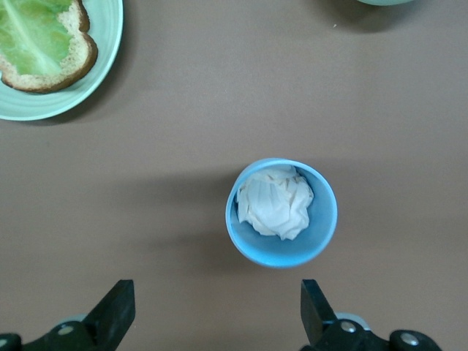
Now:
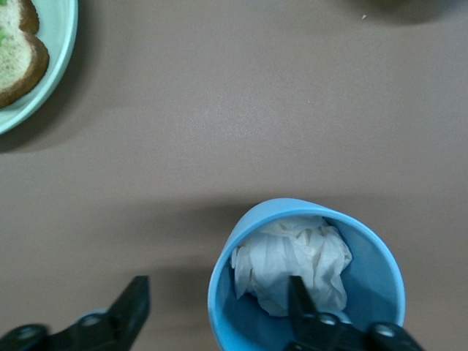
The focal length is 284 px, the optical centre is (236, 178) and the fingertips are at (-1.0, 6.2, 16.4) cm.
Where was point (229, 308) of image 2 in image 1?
[236, 227]
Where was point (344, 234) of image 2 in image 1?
[310, 181]
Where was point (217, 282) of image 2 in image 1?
[230, 210]
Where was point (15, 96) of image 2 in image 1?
[74, 80]
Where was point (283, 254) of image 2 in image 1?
[270, 194]
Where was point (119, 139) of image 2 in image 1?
[151, 114]
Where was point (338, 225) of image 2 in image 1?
[306, 175]
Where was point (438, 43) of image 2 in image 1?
[387, 47]
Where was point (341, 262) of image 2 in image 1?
[306, 199]
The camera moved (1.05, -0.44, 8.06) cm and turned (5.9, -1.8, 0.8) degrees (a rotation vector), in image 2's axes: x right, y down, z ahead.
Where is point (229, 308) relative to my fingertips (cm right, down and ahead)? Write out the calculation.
Same point in image 1: (236, 227)
Lens distortion: small
Without the rotation = (236, 227) rotated by (-5.9, 1.8, -0.8) degrees = (246, 258)
Disparity in y = 258 - 308 = -50 px
Pixels from centre = 258 - 178 = 80 px
Depth = (focal length * move down - pixels from centre * move ahead) / disparity = (284 * (-0.44) - 80 * 8.06) / (-50) = (-124.96 - 644.8) / (-50) = -769.76 / (-50) = 15.4 cm
Right of the camera = (x - centre x) * depth / focal length = (229 - 236) * 15.4 / 284 = -0.4 cm
Down from the camera = (y - centre y) * depth / focal length = (308 - 178) * 15.4 / 284 = 7.0 cm
From the fingertips = (right, down, depth) - fingertips = (-0.4, 7.0, 15.4) - (-1.0, 6.2, 16.4) = (0.6, 0.8, -1.0) cm
Between the fingers? yes
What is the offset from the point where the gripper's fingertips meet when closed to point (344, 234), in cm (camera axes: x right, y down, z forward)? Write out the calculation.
Same point in image 1: (310, 181)
Lens distortion: small
Without the rotation = (310, 181) rotated by (-5.9, 1.8, -0.8) degrees = (320, 209)
Disparity in y = 209 - 234 = -25 px
Pixels from centre = 209 - 178 = 31 px
Depth = (focal length * move down - pixels from centre * move ahead) / disparity = (284 * (-0.44) - 31 * 8.06) / (-25) = (-124.96 - 249.86) / (-25) = -374.82 / (-25) = 15.0 cm
Right of the camera = (x - centre x) * depth / focal length = (344 - 236) * 15.0 / 284 = 5.7 cm
Down from the camera = (y - centre y) * depth / focal length = (234 - 178) * 15.0 / 284 = 3.0 cm
From the fingertips = (right, down, depth) - fingertips = (5.7, 3.0, 15.0) - (-1.0, 6.2, 16.4) = (6.7, -3.2, -1.4) cm
Between the fingers? no
